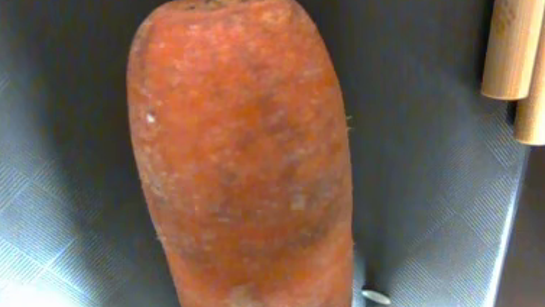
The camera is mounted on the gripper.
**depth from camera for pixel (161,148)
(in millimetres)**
63 millimetres.

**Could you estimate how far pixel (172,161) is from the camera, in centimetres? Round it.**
6 centimetres.

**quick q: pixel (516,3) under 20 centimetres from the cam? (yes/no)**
Yes.

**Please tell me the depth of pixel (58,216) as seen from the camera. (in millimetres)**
87 millimetres.

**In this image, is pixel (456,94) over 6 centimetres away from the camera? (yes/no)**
Yes.

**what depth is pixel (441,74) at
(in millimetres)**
84 millimetres.

